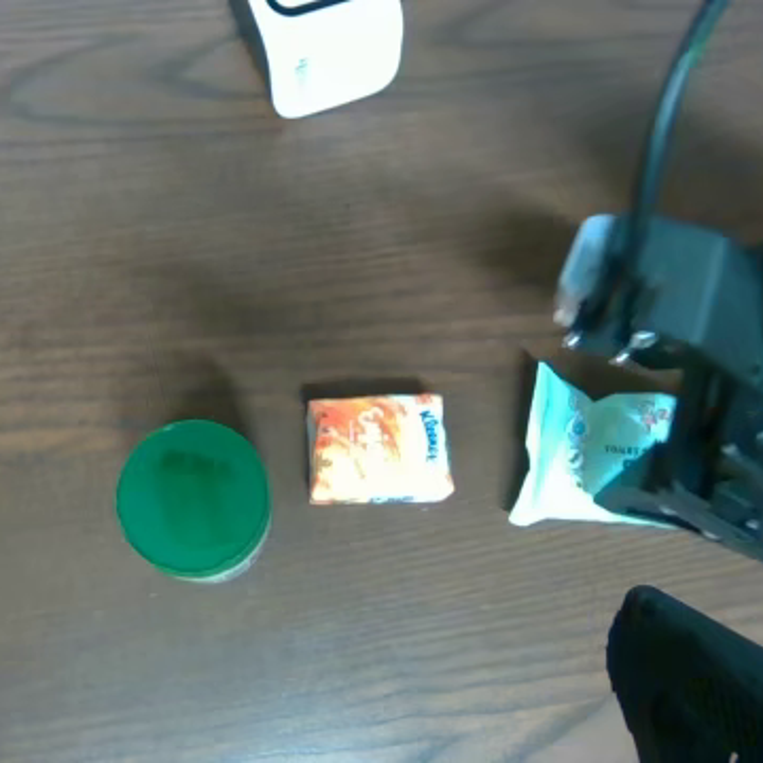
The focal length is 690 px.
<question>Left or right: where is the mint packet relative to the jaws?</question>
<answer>Right</answer>
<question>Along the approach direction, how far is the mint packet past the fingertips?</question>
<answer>24.6 centimeters</answer>
